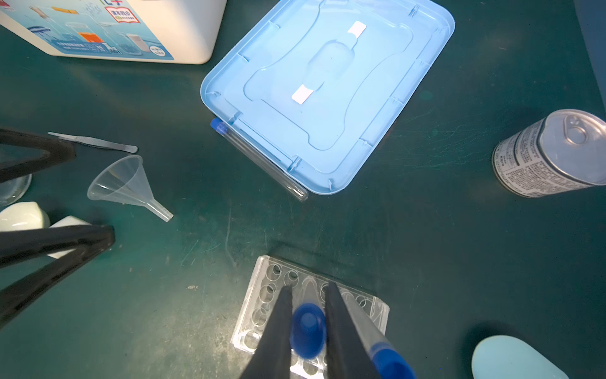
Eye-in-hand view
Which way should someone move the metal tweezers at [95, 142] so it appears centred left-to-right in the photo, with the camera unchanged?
right

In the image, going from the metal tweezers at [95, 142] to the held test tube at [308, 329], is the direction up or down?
down

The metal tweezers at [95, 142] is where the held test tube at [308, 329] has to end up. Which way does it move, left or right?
left

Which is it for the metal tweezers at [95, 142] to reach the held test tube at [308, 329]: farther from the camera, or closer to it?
closer

